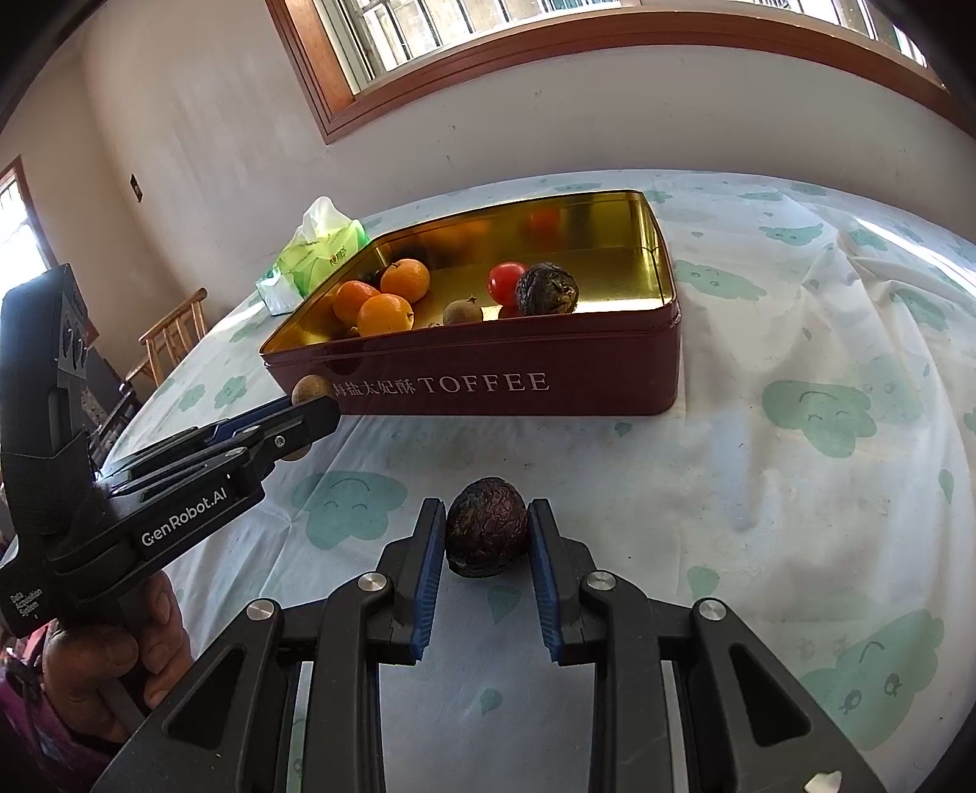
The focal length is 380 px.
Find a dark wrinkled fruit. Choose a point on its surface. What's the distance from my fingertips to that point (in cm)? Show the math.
Where the fingertips would meet: at (489, 518), depth ~ 12.9 cm
Dark wrinkled fruit: at (486, 534), depth ~ 10.5 cm
Forward = object depth - fingertip depth = 10.5 - 12.9 = -2.4 cm
Right of the fingertips ~ -0.1 cm
Down from the fingertips ~ -0.2 cm
Straight-line distance = sqrt(forward**2 + right**2 + down**2) = sqrt((-2.4)**2 + (-0.1)**2 + (-0.2)**2) = 2.4 cm
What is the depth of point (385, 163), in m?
0.718
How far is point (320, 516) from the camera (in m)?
0.165
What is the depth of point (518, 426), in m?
0.169
